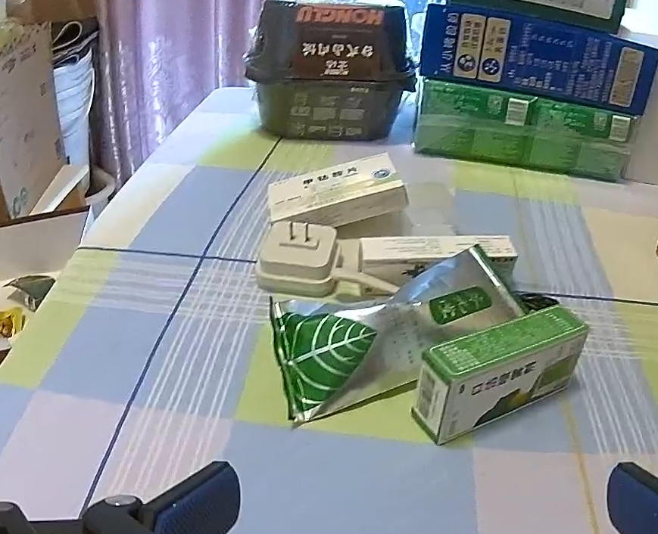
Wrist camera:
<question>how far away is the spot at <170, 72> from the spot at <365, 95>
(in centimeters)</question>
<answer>117.5 cm</answer>
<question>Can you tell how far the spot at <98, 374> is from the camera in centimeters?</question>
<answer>36.6 cm</answer>
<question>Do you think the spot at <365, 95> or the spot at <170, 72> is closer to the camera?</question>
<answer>the spot at <365, 95></answer>
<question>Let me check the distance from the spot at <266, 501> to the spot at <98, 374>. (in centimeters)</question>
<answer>15.8 cm</answer>
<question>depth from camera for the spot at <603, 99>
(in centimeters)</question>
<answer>59.3 cm</answer>
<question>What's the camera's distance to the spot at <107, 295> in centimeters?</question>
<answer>43.9 cm</answer>
